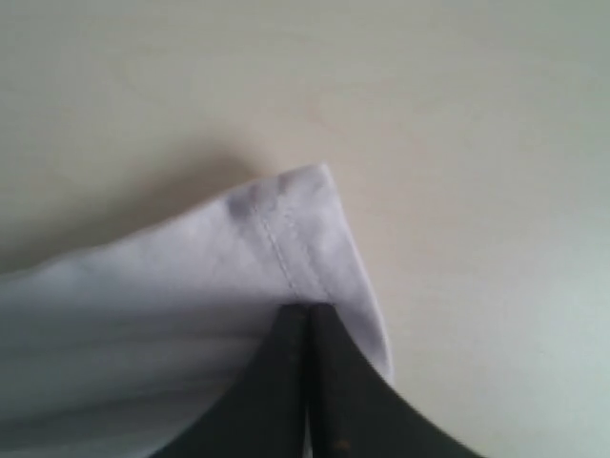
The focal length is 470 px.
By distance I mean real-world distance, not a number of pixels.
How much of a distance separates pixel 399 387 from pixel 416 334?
0.048 ft

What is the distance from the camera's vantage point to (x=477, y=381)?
0.129 meters

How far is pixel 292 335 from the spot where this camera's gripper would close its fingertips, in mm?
24

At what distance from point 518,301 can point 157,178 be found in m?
0.102

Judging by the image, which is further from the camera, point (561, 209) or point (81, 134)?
point (561, 209)

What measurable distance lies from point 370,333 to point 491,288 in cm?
3.6

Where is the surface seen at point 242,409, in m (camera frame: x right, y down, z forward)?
(-0.009, 0.030, 0.072)

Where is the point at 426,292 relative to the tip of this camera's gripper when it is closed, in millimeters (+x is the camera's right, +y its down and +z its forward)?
(31, -12, 6)

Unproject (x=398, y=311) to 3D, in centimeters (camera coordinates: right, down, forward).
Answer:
(2.5, 2.7, 12.4)

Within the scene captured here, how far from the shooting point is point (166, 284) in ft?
0.370

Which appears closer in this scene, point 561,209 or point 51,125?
point 51,125

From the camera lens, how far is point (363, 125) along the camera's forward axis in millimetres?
121

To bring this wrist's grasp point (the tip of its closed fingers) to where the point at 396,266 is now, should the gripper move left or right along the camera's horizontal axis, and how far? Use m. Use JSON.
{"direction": "right", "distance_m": 0.023}

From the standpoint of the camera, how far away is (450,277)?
127 millimetres

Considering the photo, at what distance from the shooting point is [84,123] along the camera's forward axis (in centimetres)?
10.7

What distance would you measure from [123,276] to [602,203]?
0.133 metres

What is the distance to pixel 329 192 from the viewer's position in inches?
4.64

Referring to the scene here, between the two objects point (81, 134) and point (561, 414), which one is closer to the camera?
point (81, 134)

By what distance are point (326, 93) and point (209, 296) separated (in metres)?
0.059

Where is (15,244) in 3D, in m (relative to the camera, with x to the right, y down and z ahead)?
(-0.064, 0.008, 0.105)

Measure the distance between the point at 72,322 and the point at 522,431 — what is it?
0.123m

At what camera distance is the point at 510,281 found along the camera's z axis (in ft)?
0.430

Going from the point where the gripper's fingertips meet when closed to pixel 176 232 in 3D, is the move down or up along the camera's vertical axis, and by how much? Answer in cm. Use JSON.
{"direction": "up", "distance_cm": 2.9}

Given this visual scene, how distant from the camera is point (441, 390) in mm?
127

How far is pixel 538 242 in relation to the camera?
5.23 inches
